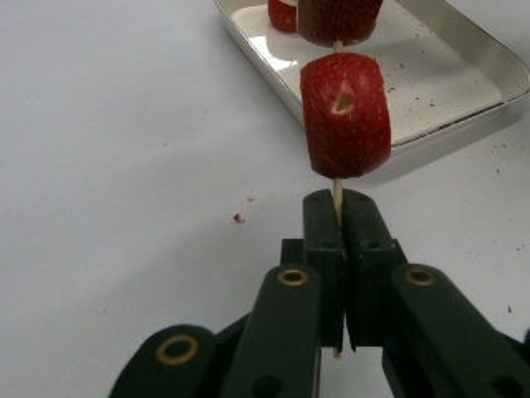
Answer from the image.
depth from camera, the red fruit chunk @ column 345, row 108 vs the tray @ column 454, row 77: closer
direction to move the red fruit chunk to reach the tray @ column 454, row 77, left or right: right
